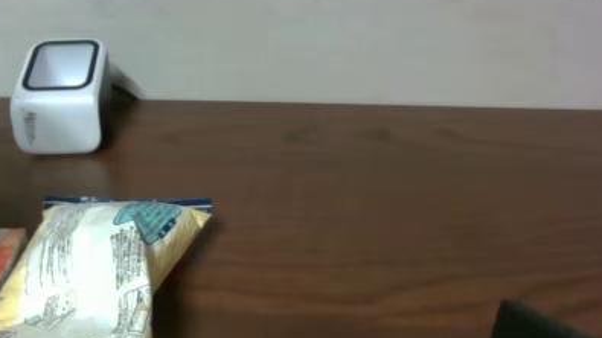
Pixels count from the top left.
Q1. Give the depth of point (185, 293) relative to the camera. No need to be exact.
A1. About 13 inches

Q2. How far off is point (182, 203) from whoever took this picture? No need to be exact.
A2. About 16 inches

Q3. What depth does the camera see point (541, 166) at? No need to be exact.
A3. About 20 inches

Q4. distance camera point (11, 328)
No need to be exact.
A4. About 10 inches

